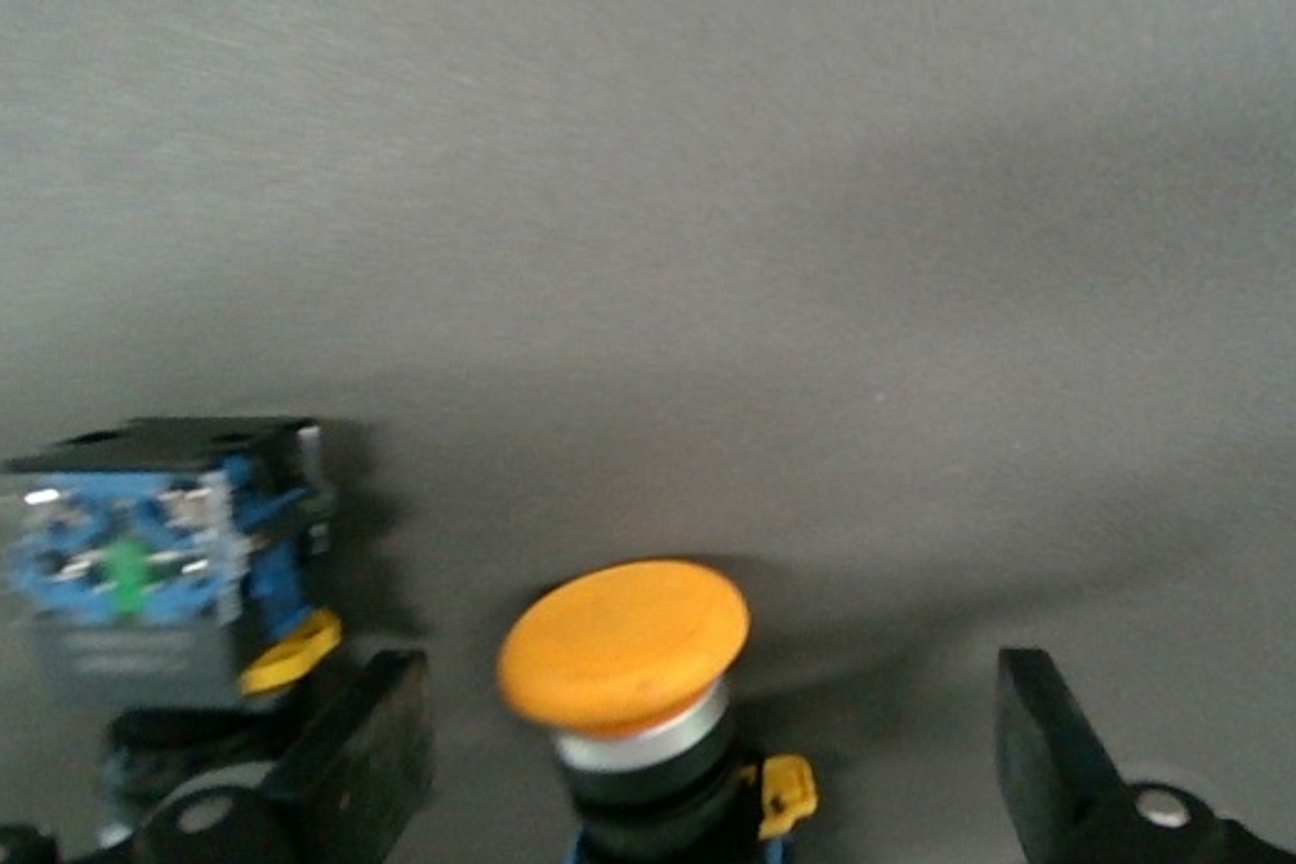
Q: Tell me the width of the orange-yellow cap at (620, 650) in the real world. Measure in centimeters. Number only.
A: 2.7
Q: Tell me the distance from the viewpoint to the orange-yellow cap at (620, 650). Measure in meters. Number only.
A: 0.143
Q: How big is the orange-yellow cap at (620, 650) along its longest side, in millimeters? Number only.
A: 38
